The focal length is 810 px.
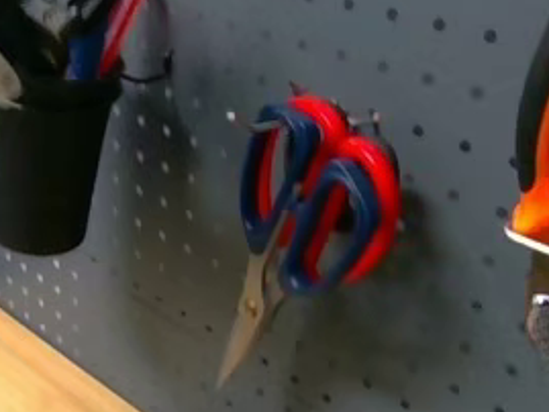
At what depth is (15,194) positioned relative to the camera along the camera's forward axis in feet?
1.533

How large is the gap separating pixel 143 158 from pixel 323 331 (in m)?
0.167

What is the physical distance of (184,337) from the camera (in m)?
0.574

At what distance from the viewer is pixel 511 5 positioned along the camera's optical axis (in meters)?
0.354

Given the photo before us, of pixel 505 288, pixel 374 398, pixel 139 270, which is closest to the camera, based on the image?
pixel 505 288

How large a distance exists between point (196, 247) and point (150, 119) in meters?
0.089

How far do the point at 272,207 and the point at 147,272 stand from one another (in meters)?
0.192

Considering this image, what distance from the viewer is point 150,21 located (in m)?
0.491

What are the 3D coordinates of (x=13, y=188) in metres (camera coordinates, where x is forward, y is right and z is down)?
(0.466, -0.155, -0.010)

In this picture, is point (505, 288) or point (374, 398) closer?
point (505, 288)

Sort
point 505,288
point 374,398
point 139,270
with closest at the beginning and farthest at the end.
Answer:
1. point 505,288
2. point 374,398
3. point 139,270

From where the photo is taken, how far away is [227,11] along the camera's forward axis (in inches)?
17.81

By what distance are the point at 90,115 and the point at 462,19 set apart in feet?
0.653

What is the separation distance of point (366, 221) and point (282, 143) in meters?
0.067

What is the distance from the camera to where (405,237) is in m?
0.417

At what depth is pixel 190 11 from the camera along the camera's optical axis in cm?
46.9

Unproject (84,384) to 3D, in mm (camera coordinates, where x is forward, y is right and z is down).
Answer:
(608, -148, 139)

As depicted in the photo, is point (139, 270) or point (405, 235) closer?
point (405, 235)

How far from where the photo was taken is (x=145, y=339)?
60.6cm

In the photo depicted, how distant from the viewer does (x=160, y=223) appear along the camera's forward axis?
0.548 m

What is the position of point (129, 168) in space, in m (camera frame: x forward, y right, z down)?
(0.550, -0.100, -0.026)

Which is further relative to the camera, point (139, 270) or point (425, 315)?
point (139, 270)

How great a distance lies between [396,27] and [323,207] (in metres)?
0.090
